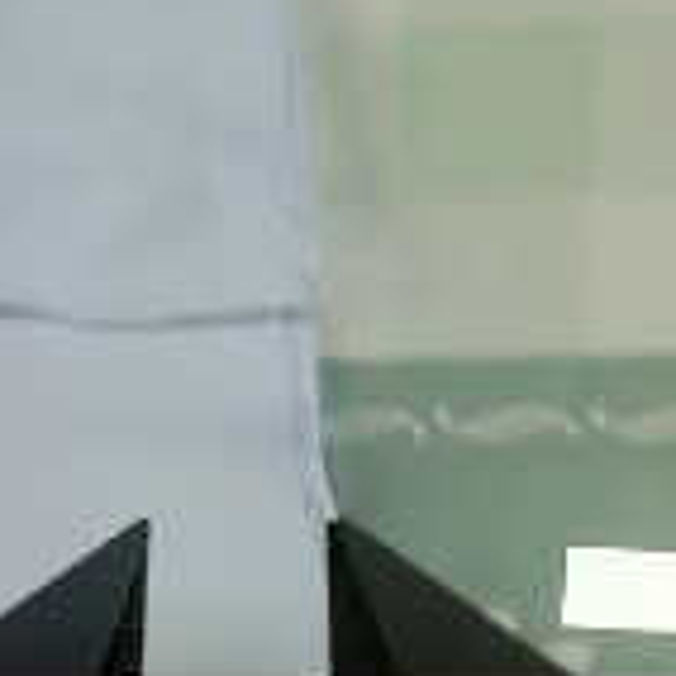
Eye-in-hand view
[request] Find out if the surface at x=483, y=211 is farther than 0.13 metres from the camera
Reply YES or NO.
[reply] YES
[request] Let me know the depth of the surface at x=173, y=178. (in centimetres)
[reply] Maybe 26.7 centimetres.
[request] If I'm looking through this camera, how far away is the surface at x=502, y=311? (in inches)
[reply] 10.8 inches.
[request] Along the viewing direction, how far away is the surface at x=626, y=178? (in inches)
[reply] It's 10.2 inches away.
